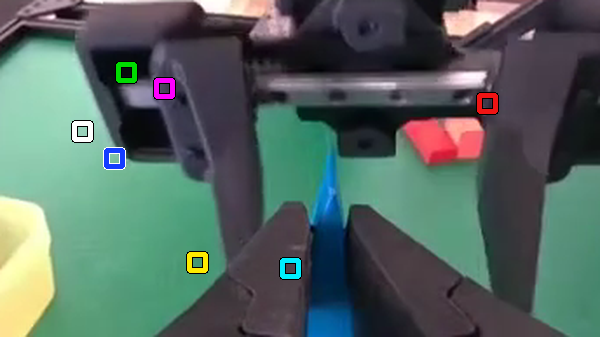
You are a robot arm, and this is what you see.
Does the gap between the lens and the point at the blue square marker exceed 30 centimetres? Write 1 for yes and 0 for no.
1
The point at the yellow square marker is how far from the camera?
40.3 centimetres
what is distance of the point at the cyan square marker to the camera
7.8 centimetres
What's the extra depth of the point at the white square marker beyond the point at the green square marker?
33.3 centimetres
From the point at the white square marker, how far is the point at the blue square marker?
5.4 centimetres
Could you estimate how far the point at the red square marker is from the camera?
17.8 centimetres
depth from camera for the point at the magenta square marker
17.1 centimetres
